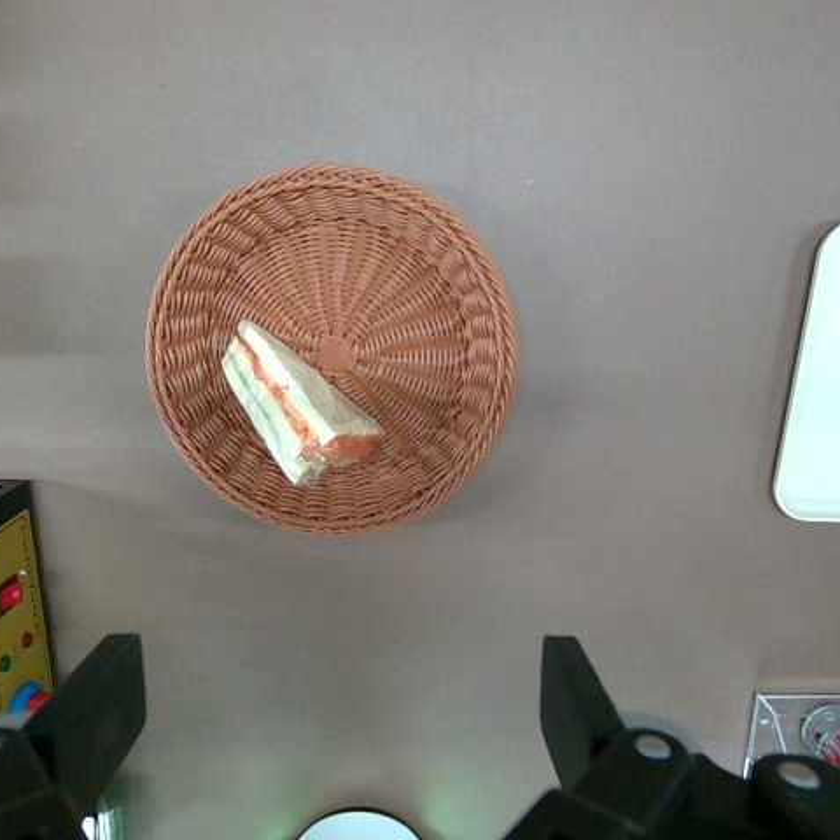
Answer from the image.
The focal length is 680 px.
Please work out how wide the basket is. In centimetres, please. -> 29.1 centimetres
